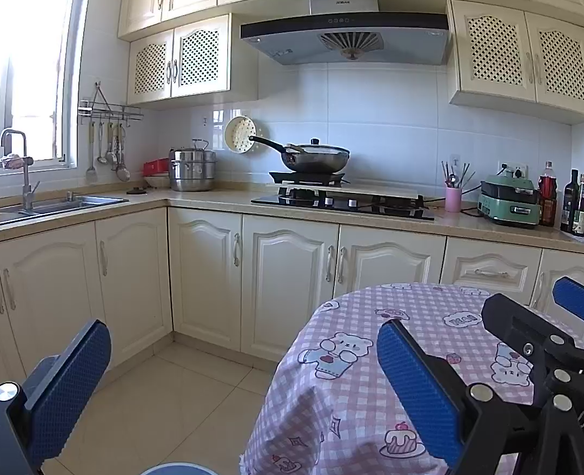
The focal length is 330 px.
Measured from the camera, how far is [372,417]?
33.9cm

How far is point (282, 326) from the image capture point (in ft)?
4.63

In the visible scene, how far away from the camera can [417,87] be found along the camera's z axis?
5.006ft

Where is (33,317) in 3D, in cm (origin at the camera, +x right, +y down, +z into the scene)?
(-85.2, 28.1, 84.9)

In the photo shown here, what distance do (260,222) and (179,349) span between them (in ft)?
2.75

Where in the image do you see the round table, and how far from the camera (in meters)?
(357, 396), 0.378 meters

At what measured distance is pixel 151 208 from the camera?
139.5 cm

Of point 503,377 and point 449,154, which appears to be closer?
point 503,377

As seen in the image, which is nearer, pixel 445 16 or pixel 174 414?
pixel 445 16

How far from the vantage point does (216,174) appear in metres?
2.00

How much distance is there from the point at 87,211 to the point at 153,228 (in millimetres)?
395

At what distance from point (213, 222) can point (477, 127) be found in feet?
4.56

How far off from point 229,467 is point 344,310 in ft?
2.49

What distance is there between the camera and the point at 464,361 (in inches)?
17.55

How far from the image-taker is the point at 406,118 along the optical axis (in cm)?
157.9

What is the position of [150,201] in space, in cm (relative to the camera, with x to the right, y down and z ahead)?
(-61.8, -15.7, 137.2)

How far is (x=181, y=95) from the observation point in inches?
64.58

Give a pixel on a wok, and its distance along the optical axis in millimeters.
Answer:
[314, 157], 1432 millimeters

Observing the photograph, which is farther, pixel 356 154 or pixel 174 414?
pixel 356 154

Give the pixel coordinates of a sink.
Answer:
[38, 208]
